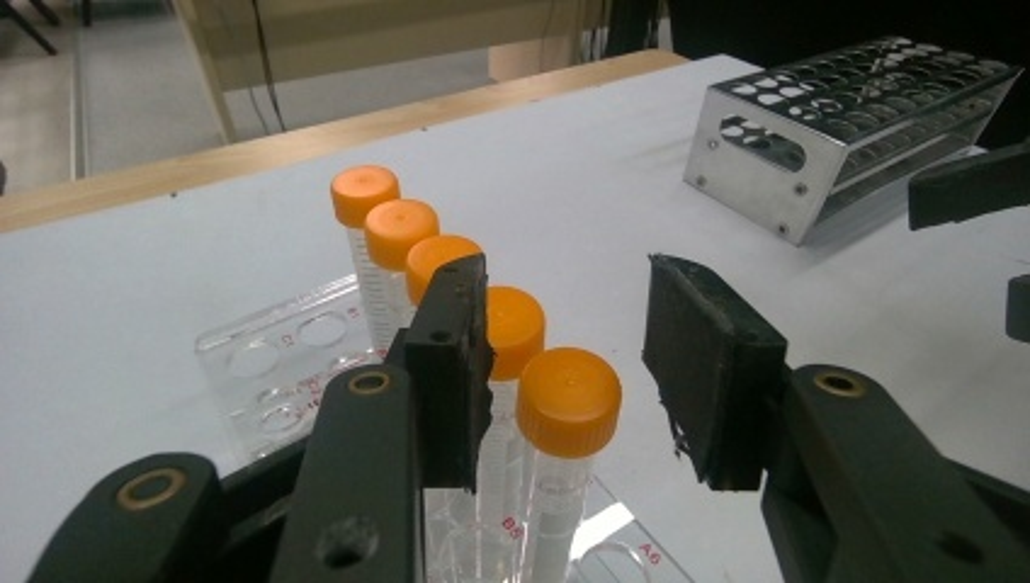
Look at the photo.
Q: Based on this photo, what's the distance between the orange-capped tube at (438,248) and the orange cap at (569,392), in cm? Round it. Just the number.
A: 5
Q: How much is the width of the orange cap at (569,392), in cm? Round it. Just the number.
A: 2
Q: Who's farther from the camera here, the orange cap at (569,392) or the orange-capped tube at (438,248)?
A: orange-capped tube
